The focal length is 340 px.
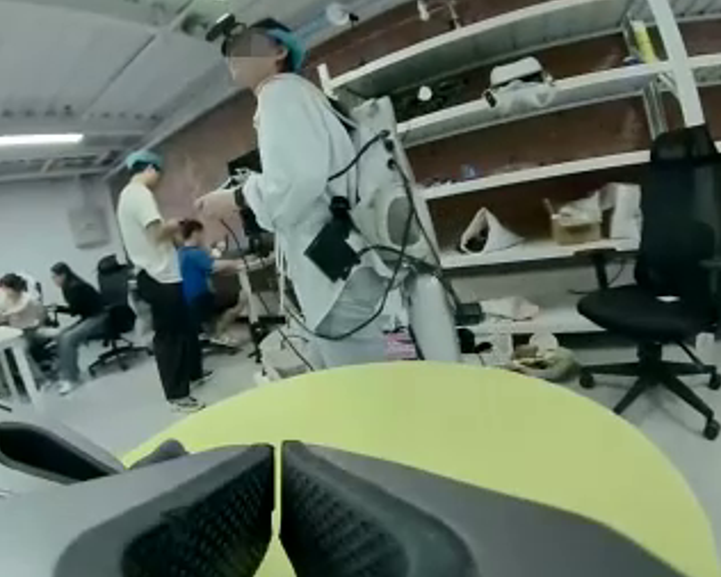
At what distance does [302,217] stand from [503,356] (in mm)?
1541

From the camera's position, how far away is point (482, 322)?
7.294 ft

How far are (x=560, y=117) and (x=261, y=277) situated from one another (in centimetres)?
315.9

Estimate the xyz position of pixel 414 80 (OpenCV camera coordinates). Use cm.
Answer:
(46.0, -155.2, 243.2)

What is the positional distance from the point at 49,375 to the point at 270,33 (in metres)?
3.974

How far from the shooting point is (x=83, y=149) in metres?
3.650

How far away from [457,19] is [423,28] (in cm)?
65.8

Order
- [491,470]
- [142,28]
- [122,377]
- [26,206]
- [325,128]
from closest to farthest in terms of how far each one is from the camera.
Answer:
1. [491,470]
2. [325,128]
3. [142,28]
4. [122,377]
5. [26,206]

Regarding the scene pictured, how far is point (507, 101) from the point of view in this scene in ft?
5.773

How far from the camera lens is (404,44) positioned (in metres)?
2.513

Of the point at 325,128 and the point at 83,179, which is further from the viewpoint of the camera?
the point at 83,179

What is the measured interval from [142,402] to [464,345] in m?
2.413

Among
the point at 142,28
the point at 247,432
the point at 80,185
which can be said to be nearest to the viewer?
the point at 247,432

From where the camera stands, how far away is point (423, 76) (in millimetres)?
2376

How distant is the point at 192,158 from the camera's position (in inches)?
150.68

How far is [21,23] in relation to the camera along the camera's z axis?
1.351 meters

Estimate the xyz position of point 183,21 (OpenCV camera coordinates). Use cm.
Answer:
(-115.6, -192.8, 186.3)

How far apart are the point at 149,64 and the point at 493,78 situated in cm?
315.0

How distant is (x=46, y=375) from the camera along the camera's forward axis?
8.880 ft

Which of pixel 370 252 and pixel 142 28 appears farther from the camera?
pixel 142 28

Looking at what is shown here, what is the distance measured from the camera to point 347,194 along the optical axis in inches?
33.30

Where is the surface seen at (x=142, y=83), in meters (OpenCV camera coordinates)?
(-2.285, -2.303, 2.947)
